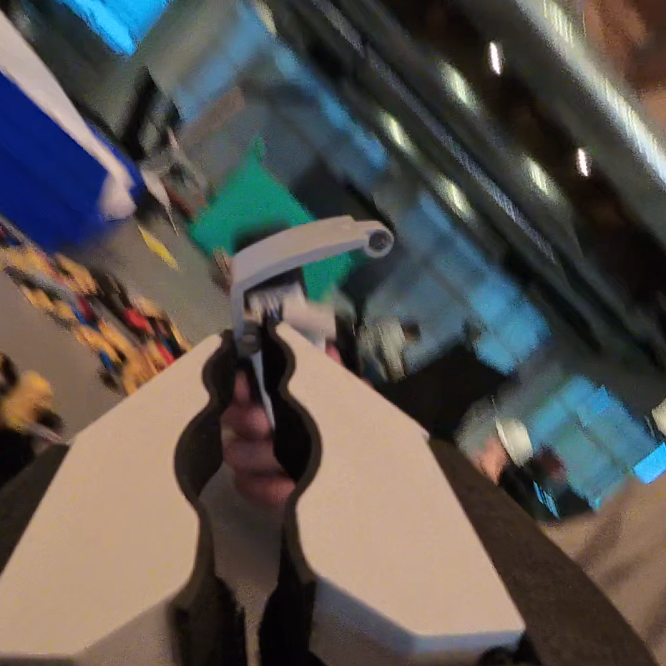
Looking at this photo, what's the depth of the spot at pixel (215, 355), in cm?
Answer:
about 11.7 centimeters
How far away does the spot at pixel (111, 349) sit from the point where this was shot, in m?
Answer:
about 0.445 meters
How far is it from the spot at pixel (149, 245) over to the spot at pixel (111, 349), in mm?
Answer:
about 580 millimeters
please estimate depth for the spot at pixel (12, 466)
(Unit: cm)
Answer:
about 22.8 centimeters
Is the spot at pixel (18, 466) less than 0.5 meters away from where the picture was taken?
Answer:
yes
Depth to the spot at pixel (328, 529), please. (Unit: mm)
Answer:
about 77 millimeters
